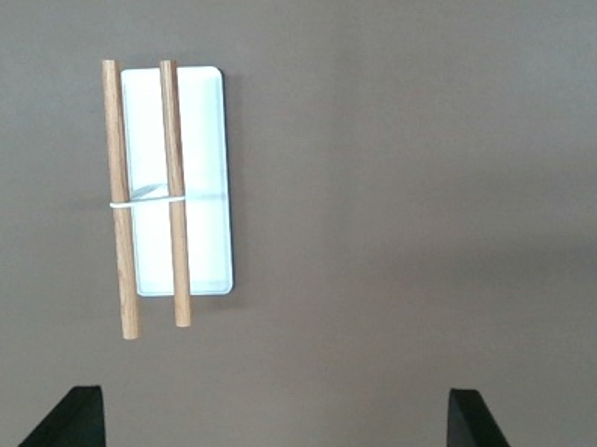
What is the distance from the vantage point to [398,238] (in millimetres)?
624

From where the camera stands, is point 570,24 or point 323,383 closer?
point 570,24

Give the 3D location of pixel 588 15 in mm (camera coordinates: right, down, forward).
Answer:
(297, -213, 580)

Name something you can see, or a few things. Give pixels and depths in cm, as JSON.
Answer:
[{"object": "rack", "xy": [202, 122], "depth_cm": 60.3}]

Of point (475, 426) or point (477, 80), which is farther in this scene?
point (477, 80)

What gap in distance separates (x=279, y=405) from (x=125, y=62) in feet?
1.338

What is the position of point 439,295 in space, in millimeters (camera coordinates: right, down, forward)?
(153, 78, 633)

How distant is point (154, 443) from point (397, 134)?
43.9cm

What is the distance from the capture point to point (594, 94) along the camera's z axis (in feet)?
1.943

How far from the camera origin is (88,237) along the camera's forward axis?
637mm

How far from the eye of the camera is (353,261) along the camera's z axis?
0.630 meters

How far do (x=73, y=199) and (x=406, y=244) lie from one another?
36.1 centimetres

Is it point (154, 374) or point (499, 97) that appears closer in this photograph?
point (499, 97)

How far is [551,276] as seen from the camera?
0.625 meters

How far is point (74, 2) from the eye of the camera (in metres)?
0.597

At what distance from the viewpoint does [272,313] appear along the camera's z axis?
0.643m

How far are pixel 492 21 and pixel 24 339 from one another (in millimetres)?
609

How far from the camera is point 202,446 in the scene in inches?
26.45
